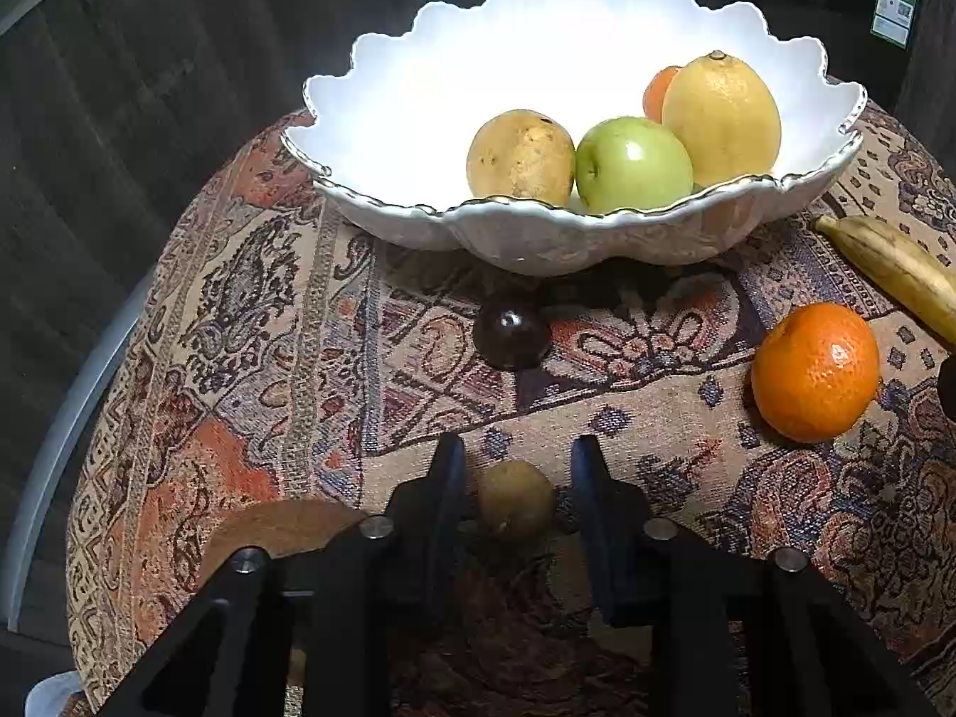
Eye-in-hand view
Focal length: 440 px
<question>Based on the image, is the small brownish-yellow fruit located at [516, 498] more than 0.9 cm across? Answer yes or no.</question>
<answer>yes</answer>
<question>Is the small brownish-yellow fruit located at [516, 498] supposed to come closer to the camera or go farther from the camera to get to the white scalloped bowl located at [394, 122]?</question>
<answer>farther</answer>
<question>Reply with right or left: which side of the brown round fruit located at [280, 529] is the small brownish-yellow fruit located at [516, 498] on in the image?</question>
<answer>right</answer>
<question>If the robot picked up the white scalloped bowl located at [394, 122] and set it down at the brown round fruit located at [280, 529], would the object move farther from the camera or closer to the camera?</question>
<answer>closer</answer>
